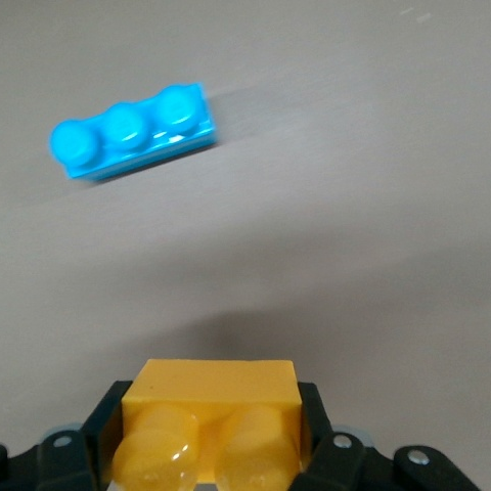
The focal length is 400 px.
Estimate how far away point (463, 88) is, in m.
0.272
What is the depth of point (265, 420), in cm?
12.8
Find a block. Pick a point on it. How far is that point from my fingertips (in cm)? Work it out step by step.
Where the fingertips would meet: pixel (214, 399), depth ≈ 16.4 cm
Block: pixel (135, 135), depth ≈ 22.7 cm
Forward = object depth - fingertip depth = 22.7 - 16.4 = 6.3 cm
Right of the fingertips ≈ -4.9 cm
Down from the fingertips ≈ -12.8 cm
Straight-line distance = √(forward² + right² + down²) = √(6.3² + (-4.9)² + (-12.8)²) = 15.1 cm
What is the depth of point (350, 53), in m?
0.270
